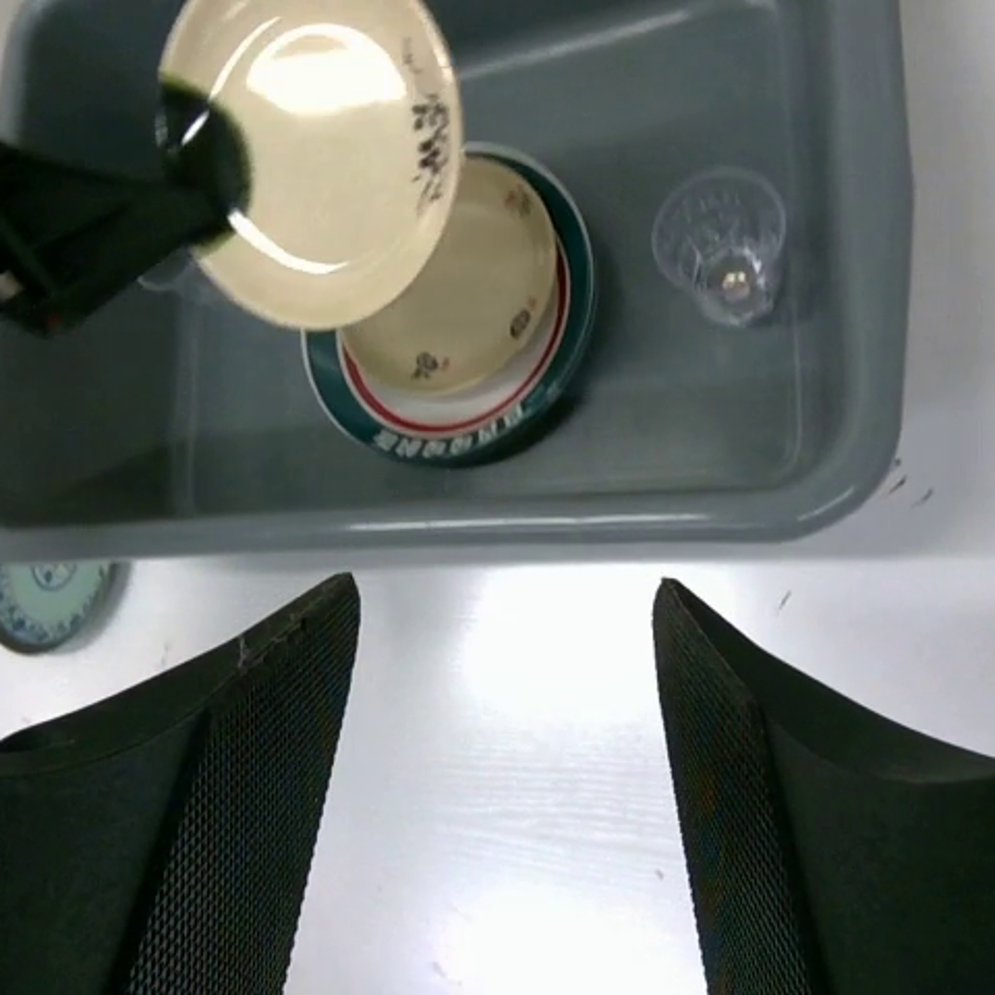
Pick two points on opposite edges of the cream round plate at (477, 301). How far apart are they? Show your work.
Actual size ≈ 14.0 cm
Edge pixels: (399, 386), (536, 196)
Apparent size = sqrt((536 - 399)^2 + (386 - 196)^2) = 234 px
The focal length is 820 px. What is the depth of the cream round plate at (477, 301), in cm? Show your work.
Depth = focal length * actual size / apparent size = 820 * 14.0 / 234 = 49.1 cm
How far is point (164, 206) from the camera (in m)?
0.360
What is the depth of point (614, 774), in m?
0.447
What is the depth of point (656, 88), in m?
0.492
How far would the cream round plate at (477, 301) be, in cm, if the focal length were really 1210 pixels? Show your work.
Depth = focal length * actual size / apparent size = 1210 * 14.0 / 234 = 72.4 cm
